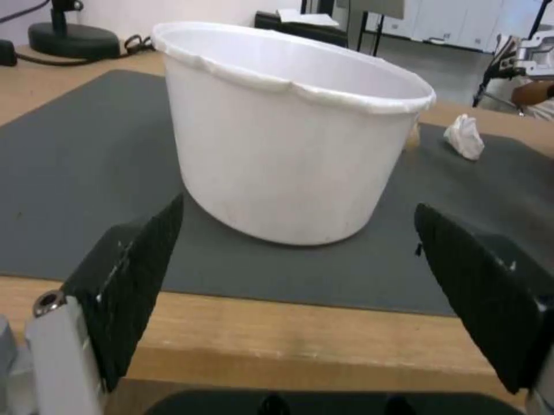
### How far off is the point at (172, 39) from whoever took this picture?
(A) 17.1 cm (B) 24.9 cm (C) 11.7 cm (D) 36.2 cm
(B)

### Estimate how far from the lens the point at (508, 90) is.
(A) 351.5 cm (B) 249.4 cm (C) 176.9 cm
(C)

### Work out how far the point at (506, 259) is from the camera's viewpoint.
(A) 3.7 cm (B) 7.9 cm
(B)

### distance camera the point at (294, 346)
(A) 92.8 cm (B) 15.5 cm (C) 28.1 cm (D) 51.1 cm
(B)

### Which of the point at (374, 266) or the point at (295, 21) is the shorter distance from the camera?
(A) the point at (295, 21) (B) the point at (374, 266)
(B)

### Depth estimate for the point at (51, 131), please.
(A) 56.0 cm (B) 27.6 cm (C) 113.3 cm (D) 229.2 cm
(B)

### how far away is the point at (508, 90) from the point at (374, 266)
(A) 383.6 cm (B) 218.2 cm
(B)

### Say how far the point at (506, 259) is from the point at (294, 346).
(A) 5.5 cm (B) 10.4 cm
(B)

